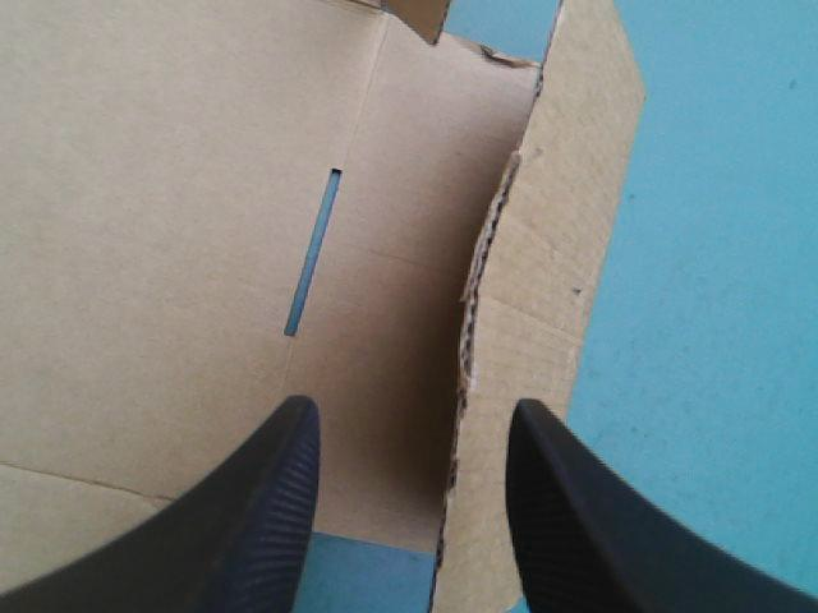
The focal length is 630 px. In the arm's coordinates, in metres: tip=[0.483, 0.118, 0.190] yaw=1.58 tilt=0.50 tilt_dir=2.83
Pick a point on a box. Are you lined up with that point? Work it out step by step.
Box: pixel (257, 211)
Where the gripper would land: (361, 398)
Gap right in the picture ≈ -0.037 m
Gap up in the picture ≈ 0.063 m
Picture right, in the arm's axes = (cos(yaw), sin(yaw)) = (cos(1.58), sin(1.58)) = (-0.009, 1.000)
Picture up, in the arm's axes = (-sin(yaw), cos(yaw)) = (-1.000, -0.009)
Move = gap right × picture right + gap up × picture up = -0.037 × (-0.009, 1.000) + 0.063 × (-1.000, -0.009) = (-0.063, -0.038) m
Goal = tip + move = (0.483, 0.118) + (-0.063, -0.038) = (0.420, 0.080) m
Distance to move = √((-0.063)² + (-0.038)²) = 0.074 m
Lined up (within 0.02 m)? 0.074 ≥ 0.02, so no
